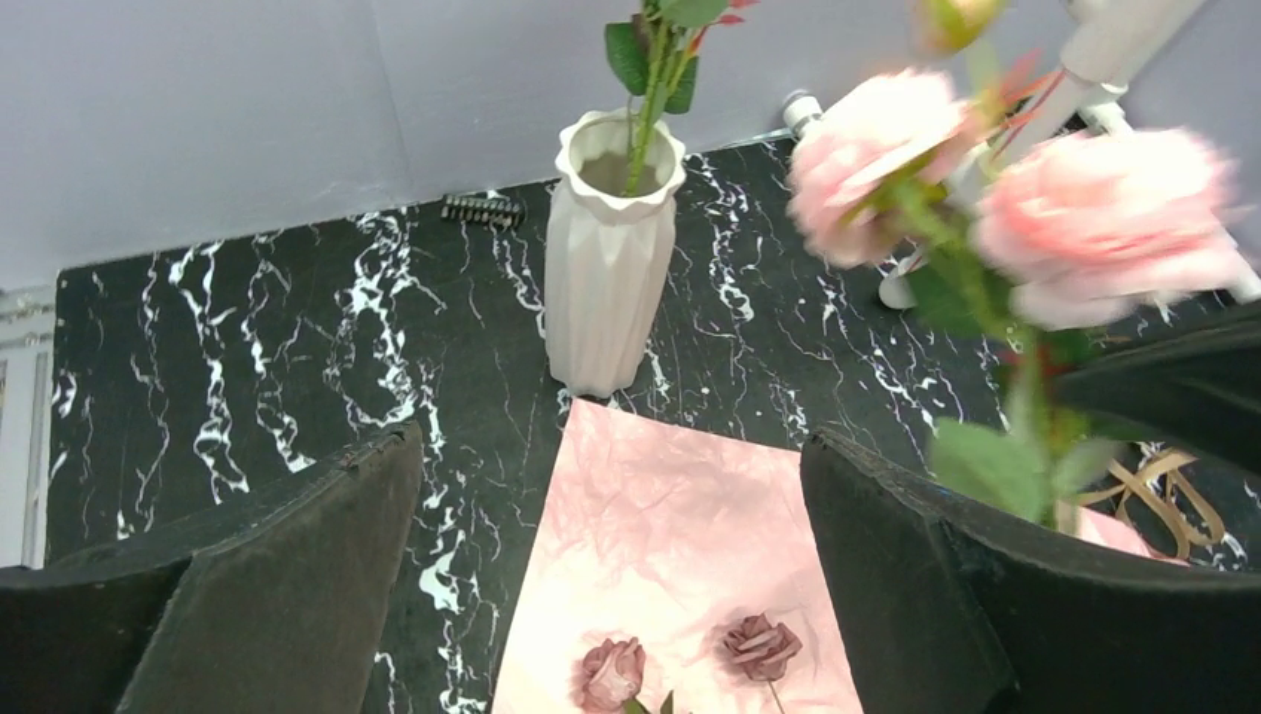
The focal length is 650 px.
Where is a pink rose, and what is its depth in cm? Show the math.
Pixel: (1105, 238)
Edge pixels: (1086, 135), (1121, 316)
Size in the image = sqrt((1121 - 1086)**2 + (316 - 135)**2) = 184 px
Physical size ~ 6.1 cm
Distance = focal length * physical size / size in the image = 650 * 6.1 / 184 = 21.5 cm
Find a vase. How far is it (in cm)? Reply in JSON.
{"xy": [610, 231], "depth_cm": 35.3}
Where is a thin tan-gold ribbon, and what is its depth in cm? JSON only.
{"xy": [1127, 490], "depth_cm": 54.5}
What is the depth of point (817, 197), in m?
0.245
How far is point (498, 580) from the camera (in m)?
0.469
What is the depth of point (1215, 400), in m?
0.206
